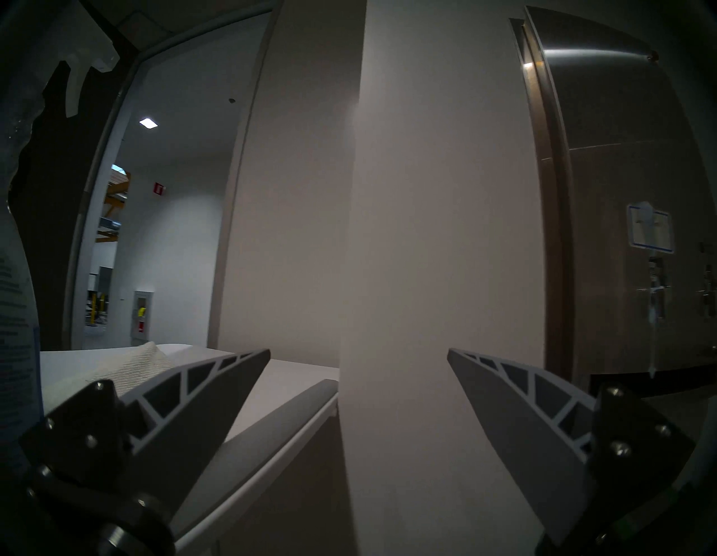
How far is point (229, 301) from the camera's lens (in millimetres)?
754

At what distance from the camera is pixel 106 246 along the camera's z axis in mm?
3807

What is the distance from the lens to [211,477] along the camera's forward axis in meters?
0.16

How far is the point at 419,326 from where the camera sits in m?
0.38

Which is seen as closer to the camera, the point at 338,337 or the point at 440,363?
the point at 440,363

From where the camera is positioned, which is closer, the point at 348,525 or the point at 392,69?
the point at 348,525

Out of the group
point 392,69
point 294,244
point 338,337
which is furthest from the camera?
point 294,244

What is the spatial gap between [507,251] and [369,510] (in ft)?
1.38

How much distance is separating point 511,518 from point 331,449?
11.00 inches

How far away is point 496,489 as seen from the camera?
1.063 feet

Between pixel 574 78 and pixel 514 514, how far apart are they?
25.46 inches

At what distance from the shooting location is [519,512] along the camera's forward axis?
0.31 meters

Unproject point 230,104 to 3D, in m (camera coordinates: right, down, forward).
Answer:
(-1.057, -1.458, 2.057)

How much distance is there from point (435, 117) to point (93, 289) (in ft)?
18.42

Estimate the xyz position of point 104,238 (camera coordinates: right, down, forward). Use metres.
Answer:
(-4.212, -0.677, 3.855)

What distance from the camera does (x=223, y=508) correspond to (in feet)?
0.46

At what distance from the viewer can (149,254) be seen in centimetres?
282.2

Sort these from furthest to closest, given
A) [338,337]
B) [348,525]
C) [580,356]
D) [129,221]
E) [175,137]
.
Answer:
[129,221] > [175,137] > [338,337] > [348,525] > [580,356]

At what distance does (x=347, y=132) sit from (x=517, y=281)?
60.7 cm

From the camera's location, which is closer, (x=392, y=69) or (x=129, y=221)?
(x=392, y=69)

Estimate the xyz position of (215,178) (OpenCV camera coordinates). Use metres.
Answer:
(-1.491, -1.057, 2.707)

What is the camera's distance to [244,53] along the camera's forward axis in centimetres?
157.4

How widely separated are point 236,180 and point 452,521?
3.114 feet
